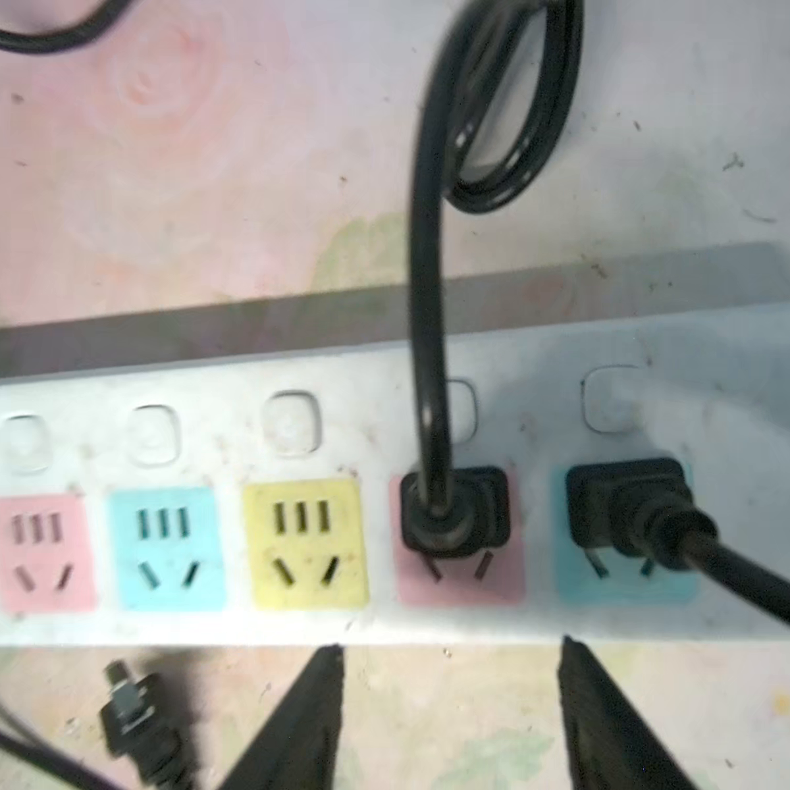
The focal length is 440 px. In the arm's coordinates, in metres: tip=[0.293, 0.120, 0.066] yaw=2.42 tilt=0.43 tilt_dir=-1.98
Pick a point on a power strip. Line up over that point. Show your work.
Power strip: at (171, 503)
Going straight down, the gripper lands at: (450, 617)
Offset right in the image: about -0.079 m
Offset up in the image: about 0.024 m
Image right, in the arm's axes = (cos(yaw), sin(yaw)) = (cos(2.42), sin(2.42)) = (-0.751, 0.661)
Image up, in the arm's axes = (-sin(yaw), cos(yaw)) = (-0.661, -0.751)
Move = offset right * image right + offset up * image up = -0.079 * (-0.751, 0.661) + 0.024 * (-0.661, -0.751) = (0.043, -0.070) m
New position = tip + move = (0.293, 0.120) + (0.043, -0.070) = (0.336, 0.050) m
Length of the move = sqrt(0.043^2 + (-0.070)^2) = 0.082 m
Already lined up (within 0.02 m)? 0.082 >= 0.02, so no
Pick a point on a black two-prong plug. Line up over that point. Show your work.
Black two-prong plug: at (474, 528)
Going straight down, the gripper lands at: (450, 617)
Offset right in the image: about 0.007 m
Offset up in the image: about 0.024 m
Image right, in the arm's axes = (cos(yaw), sin(yaw)) = (cos(2.42), sin(2.42)) = (-0.751, 0.661)
Image up, in the arm's axes = (-sin(yaw), cos(yaw)) = (-0.661, -0.751)
Move = offset right * image right + offset up * image up = 0.007 * (-0.751, 0.661) + 0.024 * (-0.661, -0.751) = (-0.021, -0.013) m
New position = tip + move = (0.293, 0.120) + (-0.021, -0.013) = (0.272, 0.107) m
Length of the move = sqrt((-0.021)^2 + (-0.013)^2) = 0.025 m
Already lined up (within 0.02 m)? 0.025 >= 0.02, so no
